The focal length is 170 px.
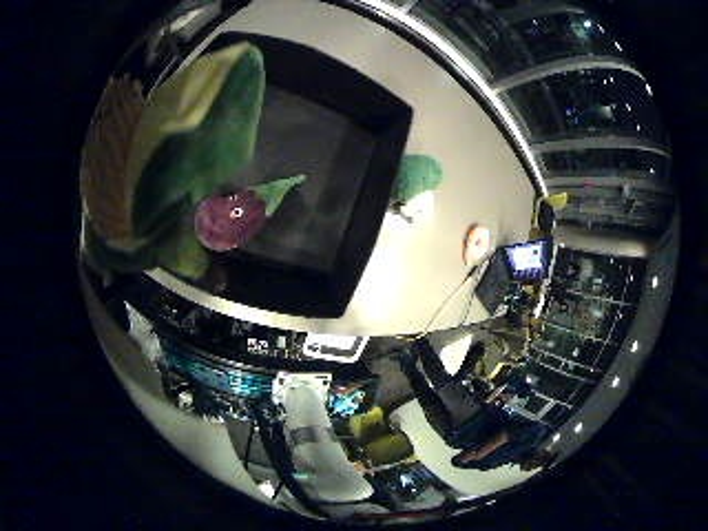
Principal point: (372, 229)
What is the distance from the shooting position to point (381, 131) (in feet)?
1.168

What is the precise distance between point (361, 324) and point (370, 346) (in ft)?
3.641

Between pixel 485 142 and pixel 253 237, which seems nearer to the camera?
pixel 253 237

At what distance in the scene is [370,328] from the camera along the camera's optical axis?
0.413 meters

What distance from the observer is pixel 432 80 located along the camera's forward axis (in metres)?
0.440

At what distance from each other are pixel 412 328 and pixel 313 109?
0.673 m

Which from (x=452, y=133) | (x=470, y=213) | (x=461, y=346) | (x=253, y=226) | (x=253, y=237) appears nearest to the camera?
(x=253, y=226)

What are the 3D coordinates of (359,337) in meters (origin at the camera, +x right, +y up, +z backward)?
(-0.113, -0.812, -1.002)

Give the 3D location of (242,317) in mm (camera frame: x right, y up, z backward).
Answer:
(-303, -220, -274)

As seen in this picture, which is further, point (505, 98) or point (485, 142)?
point (505, 98)

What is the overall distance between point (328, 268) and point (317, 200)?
0.150 meters

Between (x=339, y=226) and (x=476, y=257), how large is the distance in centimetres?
50.8

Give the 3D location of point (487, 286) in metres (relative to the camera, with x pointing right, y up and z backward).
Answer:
(0.518, -0.304, -0.642)

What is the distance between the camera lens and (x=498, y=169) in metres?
0.639

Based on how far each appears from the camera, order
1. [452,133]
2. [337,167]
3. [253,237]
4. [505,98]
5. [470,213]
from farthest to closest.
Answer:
1. [505,98]
2. [470,213]
3. [452,133]
4. [337,167]
5. [253,237]

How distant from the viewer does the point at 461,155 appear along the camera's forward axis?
517 mm

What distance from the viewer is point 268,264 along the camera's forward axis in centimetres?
29.3

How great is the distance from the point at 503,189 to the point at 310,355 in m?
1.440

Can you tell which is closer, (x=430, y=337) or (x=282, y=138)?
(x=282, y=138)

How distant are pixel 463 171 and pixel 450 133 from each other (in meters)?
0.137

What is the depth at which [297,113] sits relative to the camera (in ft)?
0.959

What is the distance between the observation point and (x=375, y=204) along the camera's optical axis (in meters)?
0.283

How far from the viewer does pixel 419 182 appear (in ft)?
1.114
